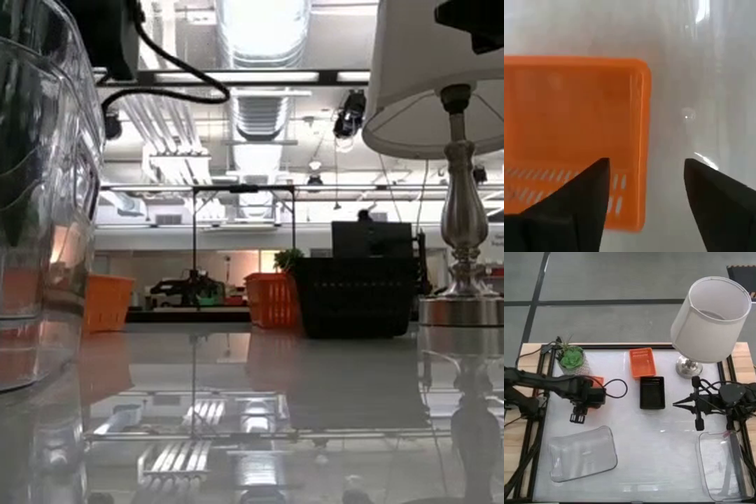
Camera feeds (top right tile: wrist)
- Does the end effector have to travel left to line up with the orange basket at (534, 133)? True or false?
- True
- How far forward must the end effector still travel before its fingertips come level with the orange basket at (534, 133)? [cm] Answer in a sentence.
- Projected onto the approach axis, the distance from the fingertips to the orange basket at (534, 133) comes to 9.8 cm.
